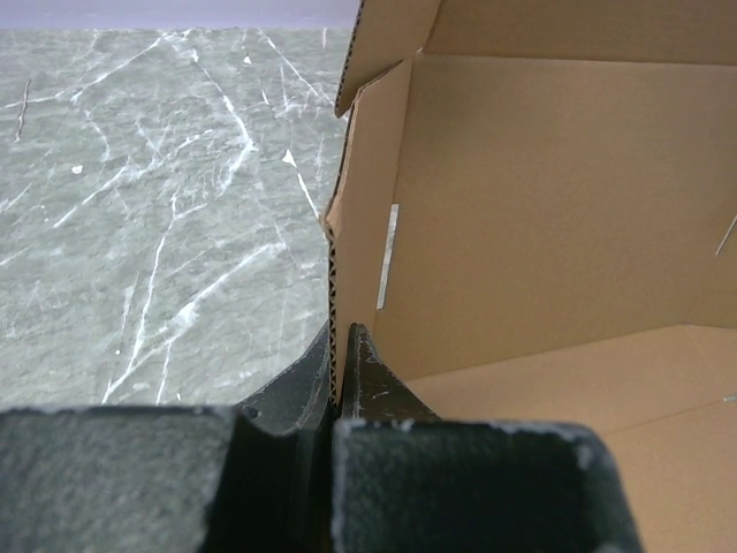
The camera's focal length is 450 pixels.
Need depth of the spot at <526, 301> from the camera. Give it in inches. 9.9 in
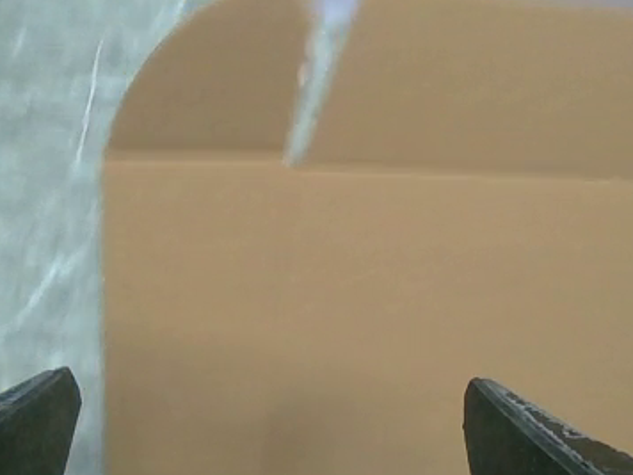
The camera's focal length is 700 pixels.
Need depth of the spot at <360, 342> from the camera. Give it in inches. 9.7 in
